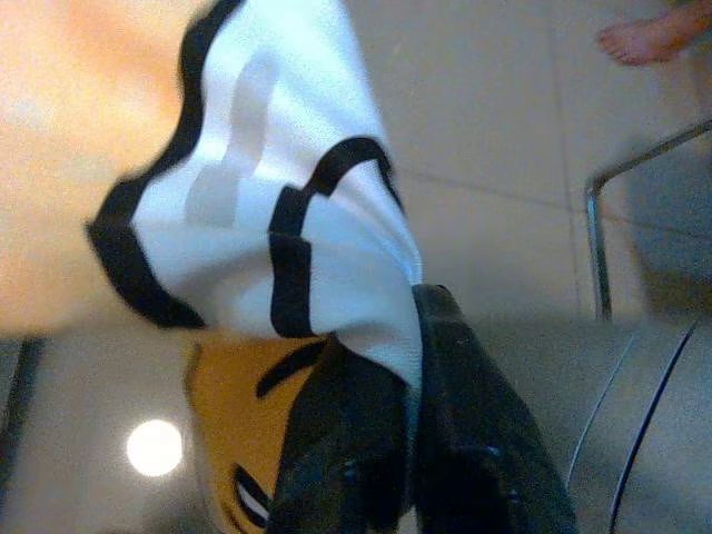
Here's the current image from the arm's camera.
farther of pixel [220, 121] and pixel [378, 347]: pixel [220, 121]
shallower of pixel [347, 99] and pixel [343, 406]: pixel [343, 406]
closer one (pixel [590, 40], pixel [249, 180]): pixel [249, 180]
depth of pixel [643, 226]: 0.937 m
